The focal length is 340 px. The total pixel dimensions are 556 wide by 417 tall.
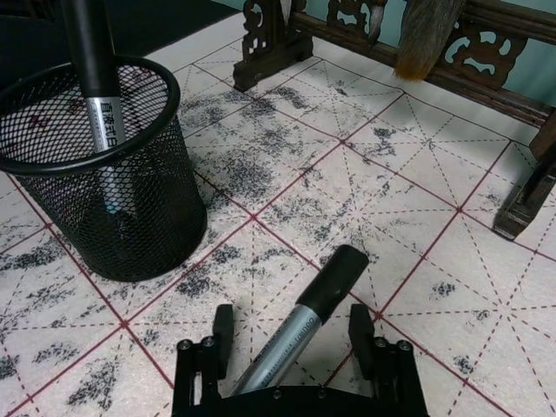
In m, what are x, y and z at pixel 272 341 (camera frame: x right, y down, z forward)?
(-0.002, 0.066, 0.170)

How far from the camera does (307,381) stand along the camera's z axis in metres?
0.170

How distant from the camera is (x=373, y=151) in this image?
273 millimetres

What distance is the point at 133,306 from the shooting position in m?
0.195

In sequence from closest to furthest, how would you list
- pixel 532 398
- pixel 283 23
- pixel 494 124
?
pixel 532 398 → pixel 494 124 → pixel 283 23

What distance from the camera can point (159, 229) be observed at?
0.183 m

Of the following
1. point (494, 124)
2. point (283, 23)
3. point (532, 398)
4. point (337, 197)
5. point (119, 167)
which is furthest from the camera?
point (283, 23)

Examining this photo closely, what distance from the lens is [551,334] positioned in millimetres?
180

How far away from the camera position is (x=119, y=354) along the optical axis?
0.586 ft

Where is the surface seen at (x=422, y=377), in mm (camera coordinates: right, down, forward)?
(73, 84, 169)

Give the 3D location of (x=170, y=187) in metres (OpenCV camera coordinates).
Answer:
(-0.054, -0.011, 0.175)

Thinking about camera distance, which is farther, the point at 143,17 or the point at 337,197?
the point at 143,17

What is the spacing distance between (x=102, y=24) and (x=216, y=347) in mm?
161

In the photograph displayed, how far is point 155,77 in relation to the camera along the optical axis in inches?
7.10

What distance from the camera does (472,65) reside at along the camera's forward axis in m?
0.222

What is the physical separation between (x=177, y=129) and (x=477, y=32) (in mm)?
191

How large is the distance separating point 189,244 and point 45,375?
0.098m

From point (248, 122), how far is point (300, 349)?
0.647ft

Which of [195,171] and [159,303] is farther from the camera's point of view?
[195,171]

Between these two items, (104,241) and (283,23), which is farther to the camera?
(283,23)

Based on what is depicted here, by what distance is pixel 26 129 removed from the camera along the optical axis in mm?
174

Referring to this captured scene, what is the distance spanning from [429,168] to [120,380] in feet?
0.805

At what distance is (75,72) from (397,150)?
22.6cm
